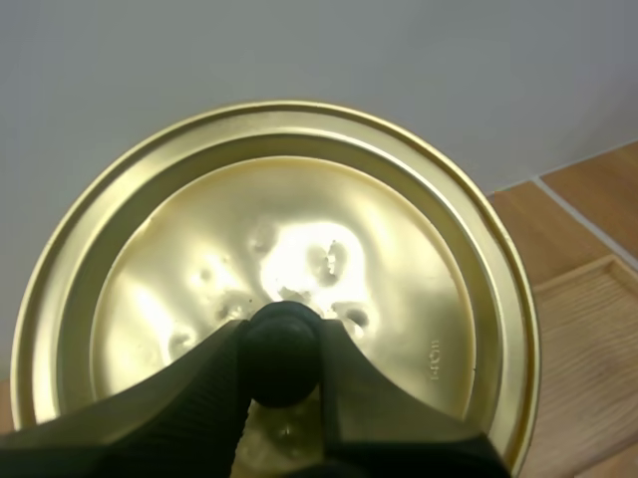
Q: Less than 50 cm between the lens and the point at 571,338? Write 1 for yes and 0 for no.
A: 1
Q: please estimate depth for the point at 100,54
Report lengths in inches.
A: Maybe 9.1 in.
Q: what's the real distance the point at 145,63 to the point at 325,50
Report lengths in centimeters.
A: Around 12.5 cm.
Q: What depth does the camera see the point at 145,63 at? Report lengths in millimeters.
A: It's roughly 244 mm from the lens.
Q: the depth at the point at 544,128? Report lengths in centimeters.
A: That's 47.1 cm.
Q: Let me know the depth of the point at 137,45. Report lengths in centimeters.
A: Maybe 23.5 cm.
